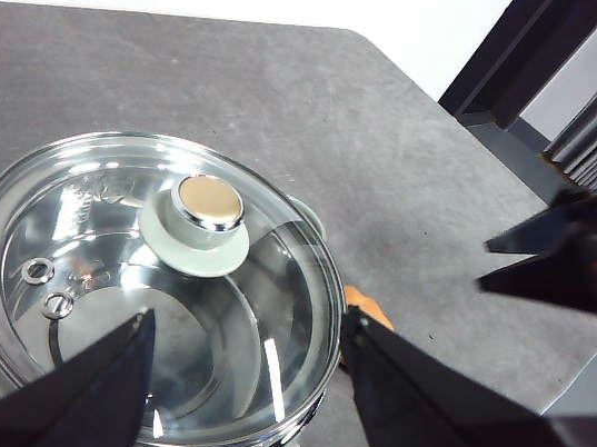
Query: If the gripper moves 400 millimetres in the direction it points, is it still short of the lid located at [237, 301], or not?
Result: no
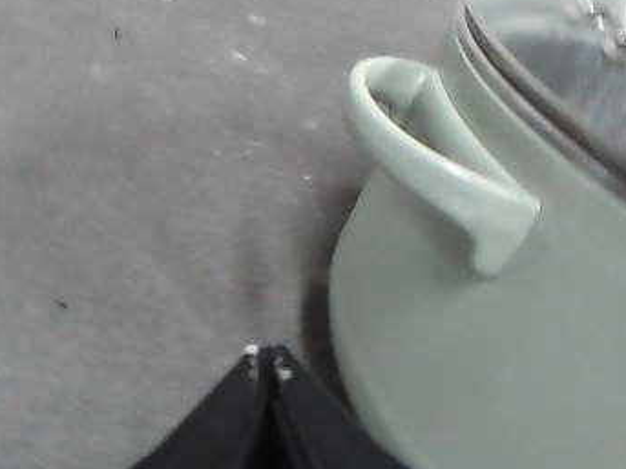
Query: If the gripper moves 30 millimetres in the direction it points, is it still short of the pot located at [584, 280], or not?
Result: yes
